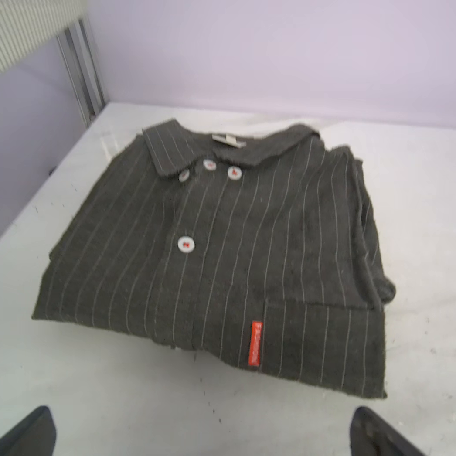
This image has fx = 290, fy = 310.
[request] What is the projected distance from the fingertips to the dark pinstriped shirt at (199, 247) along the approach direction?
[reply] 11.7cm in the pointing direction.
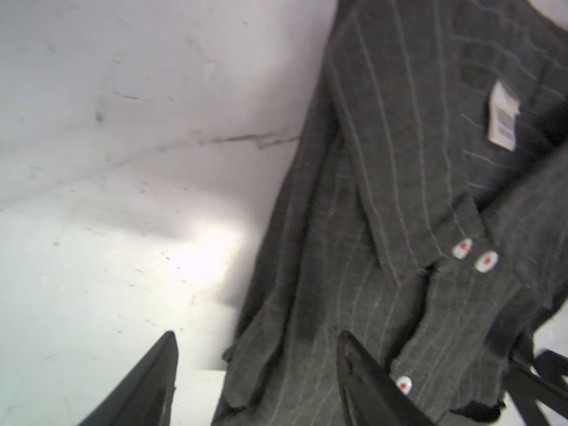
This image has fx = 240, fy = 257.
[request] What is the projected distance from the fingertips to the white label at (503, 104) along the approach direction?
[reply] 5.4cm in the pointing direction.
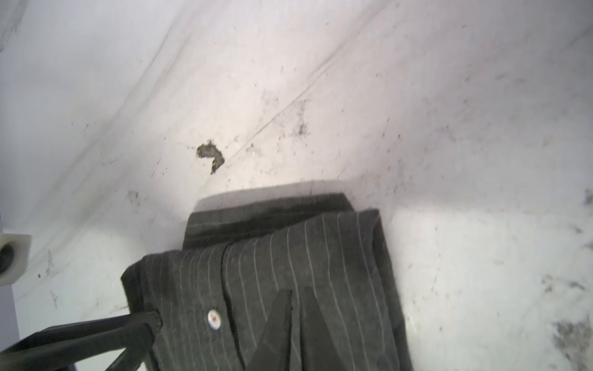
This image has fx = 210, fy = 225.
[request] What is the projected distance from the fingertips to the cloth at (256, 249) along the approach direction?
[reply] 3.7cm in the pointing direction.
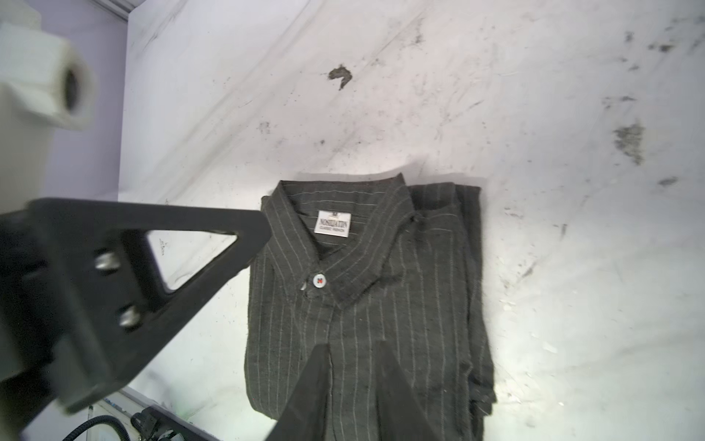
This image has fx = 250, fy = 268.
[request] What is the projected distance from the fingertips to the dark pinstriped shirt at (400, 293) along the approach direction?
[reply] 9.2cm in the pointing direction.
